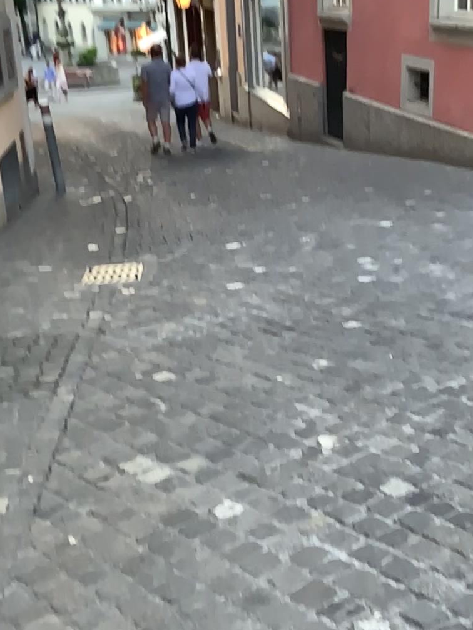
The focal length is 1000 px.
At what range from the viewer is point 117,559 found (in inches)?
110

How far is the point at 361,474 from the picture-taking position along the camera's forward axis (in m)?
3.19

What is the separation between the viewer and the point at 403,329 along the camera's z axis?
4672mm

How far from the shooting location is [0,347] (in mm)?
4904

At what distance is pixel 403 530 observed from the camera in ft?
9.22

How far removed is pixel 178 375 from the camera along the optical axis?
14.0ft

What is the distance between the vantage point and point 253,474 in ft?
10.7

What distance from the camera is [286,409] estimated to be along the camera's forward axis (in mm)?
3812
